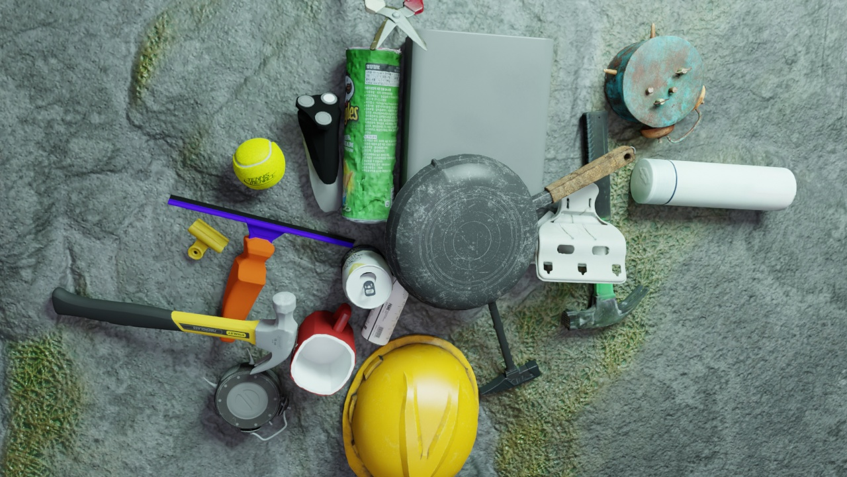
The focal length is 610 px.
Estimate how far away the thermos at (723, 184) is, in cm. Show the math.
Edges: (630, 180), (796, 190)
Actual size across the view ≈ 24.4 cm
Size in pixels = √((796 − 630)² + (190 − 180)²) = 166 px
Depth = focal length × actual size / size in pixels = 610 × 24.4 / 166 = 89.7 cm
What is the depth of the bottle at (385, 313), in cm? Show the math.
Edges: (398, 282), (371, 342)
Actual size across the view ≈ 9.4 cm
Size in pixels = √((398 − 371)² + (342 − 282)²) = 66 px
Depth = focal length × actual size / size in pixels = 610 × 9.4 / 66 = 86.9 cm
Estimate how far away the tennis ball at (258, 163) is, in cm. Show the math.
Edges: (232, 163), (285, 163)
Actual size across the view ≈ 6.8 cm
Size in pixels = 285 − 232 = 53 px
Depth = focal length × actual size / size in pixels = 610 × 6.8 / 53 = 78.3 cm
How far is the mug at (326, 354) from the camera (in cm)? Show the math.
Edges: (322, 310), (322, 395)
Actual size across the view ≈ 11.6 cm
Size in pixels = 395 − 310 = 85 px
Depth = focal length × actual size / size in pixels = 610 × 11.6 / 85 = 83.2 cm
